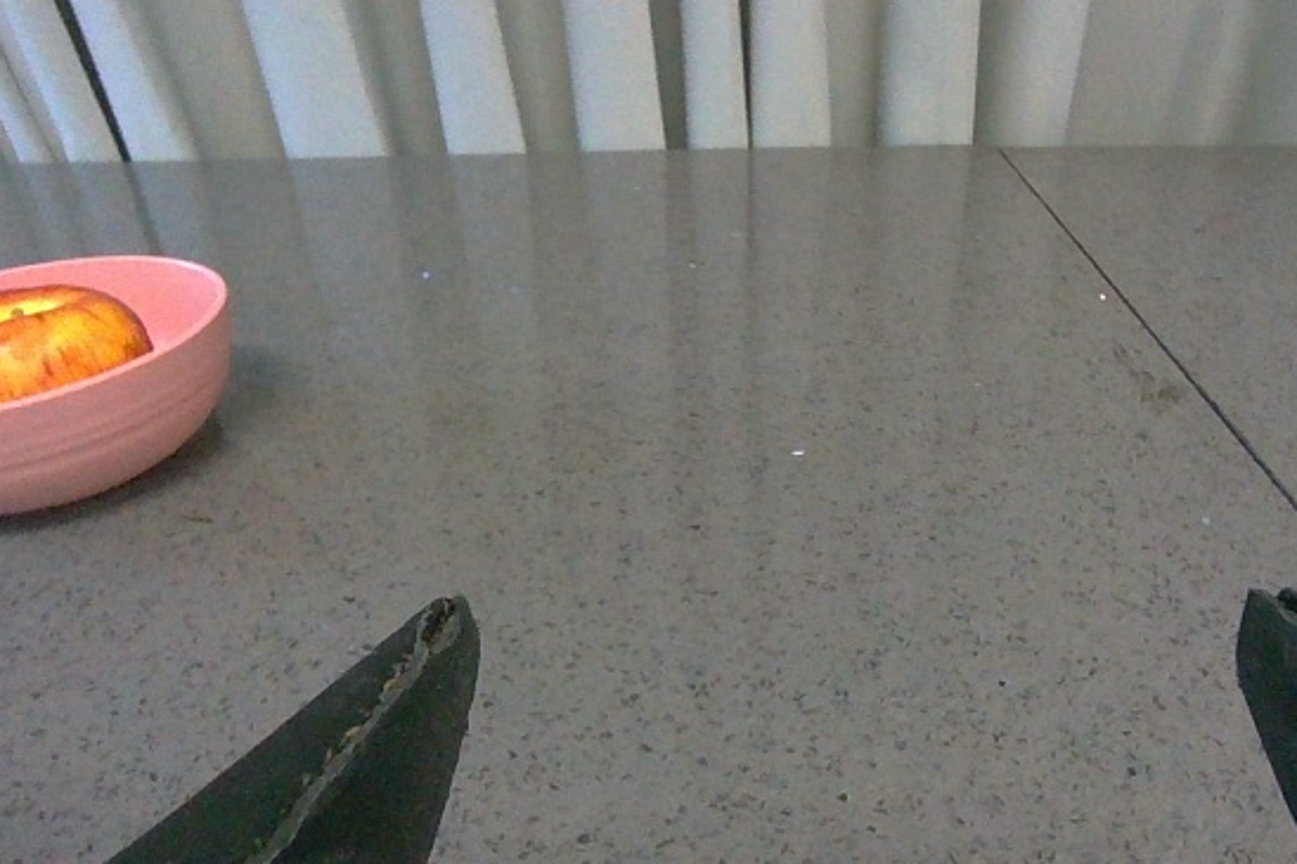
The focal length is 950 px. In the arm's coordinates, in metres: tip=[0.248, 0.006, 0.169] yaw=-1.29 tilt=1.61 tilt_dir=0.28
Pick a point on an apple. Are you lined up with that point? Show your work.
Apple: pixel (60, 334)
Spot straight below the gripper: below the picture
Gap right in the picture ≈ -0.247 m
Gap up in the picture ≈ 0.215 m
Picture right, in the arm's axes = (cos(yaw), sin(yaw)) = (cos(-1.29), sin(-1.29)) = (0.277, -0.961)
Picture up, in the arm's axes = (-sin(yaw), cos(yaw)) = (0.961, 0.277)
Move = gap right * picture right + gap up * picture up = -0.247 * (0.277, -0.961) + 0.215 * (0.961, 0.277) = (0.138, 0.297) m
New position = tip + move = (0.248, 0.006) + (0.138, 0.297) = (0.386, 0.303) m
Length of the move = sqrt(0.138^2 + 0.297^2) = 0.327 m
Lined up (within 0.02 m)? 0.327 >= 0.02, so no
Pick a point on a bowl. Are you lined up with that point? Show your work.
Bowl: pixel (72, 441)
Spot straight below the gripper: below the picture
Gap right in the picture ≈ -0.224 m
Gap up in the picture ≈ 0.174 m
Picture right, in the arm's axes = (cos(yaw), sin(yaw)) = (cos(-1.29), sin(-1.29)) = (0.277, -0.961)
Picture up, in the arm's axes = (-sin(yaw), cos(yaw)) = (0.961, 0.277)
Move = gap right * picture right + gap up * picture up = -0.224 * (0.277, -0.961) + 0.174 * (0.961, 0.277) = (0.105, 0.263) m
New position = tip + move = (0.248, 0.006) + (0.105, 0.263) = (0.353, 0.269) m
Length of the move = sqrt(0.105^2 + 0.263^2) = 0.283 m
Lined up (within 0.02 m)? 0.283 >= 0.02, so no
